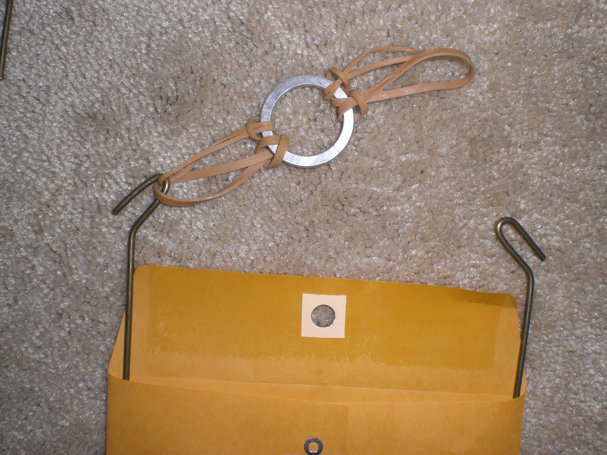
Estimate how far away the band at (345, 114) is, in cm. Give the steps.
Edges: (164, 202), (442, 47)
Actual span ≈ 12.2 cm
Span in pixels = √((442 - 164)² + (202 - 47)²) = 318 px
Focal length ≈ 670 px
Distance from the camera = focal length · actual span / span in pixels = 670 · 12.2 / 318 = 25.7 cm
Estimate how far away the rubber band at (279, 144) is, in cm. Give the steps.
Edges: (164, 203), (441, 49)
Actual span ≈ 12.2 cm
Span in pixels = √((441 - 164)² + (203 - 49)²) = 317 px
Distance from the camera = focal length · actual span / span in pixels = 670 · 12.2 / 317 = 25.8 cm
